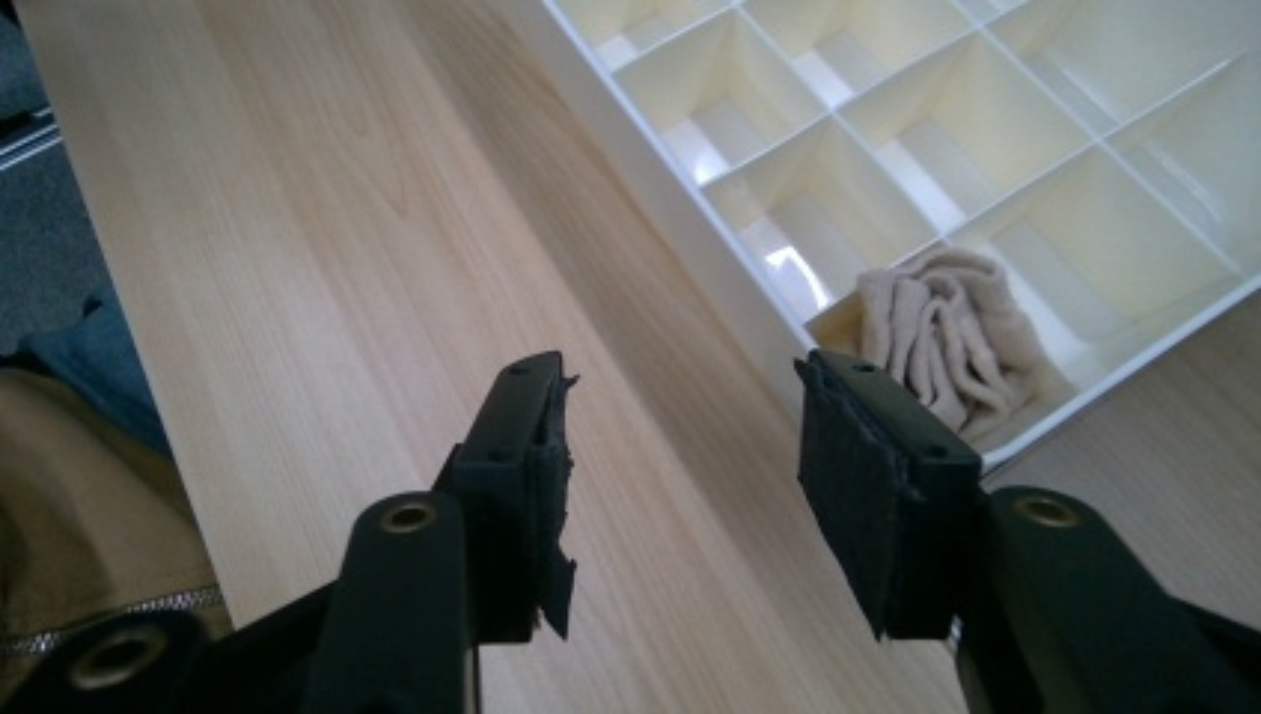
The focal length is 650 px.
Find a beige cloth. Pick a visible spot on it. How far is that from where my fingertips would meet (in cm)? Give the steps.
Where the fingertips would meet: at (680, 394), depth ~ 11.2 cm
Beige cloth: at (953, 343), depth ~ 18.5 cm
Forward = object depth - fingertip depth = 18.5 - 11.2 = 7.3 cm
Right of the fingertips ~ 8.4 cm
Down from the fingertips ~ -1.0 cm
Total distance = sqrt(forward**2 + right**2 + down**2) = sqrt(7.3**2 + 8.4**2 + (-1.0)**2) = 11.2 cm
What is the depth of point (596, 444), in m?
0.242
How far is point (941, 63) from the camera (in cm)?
23.4
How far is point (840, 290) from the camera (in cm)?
25.0
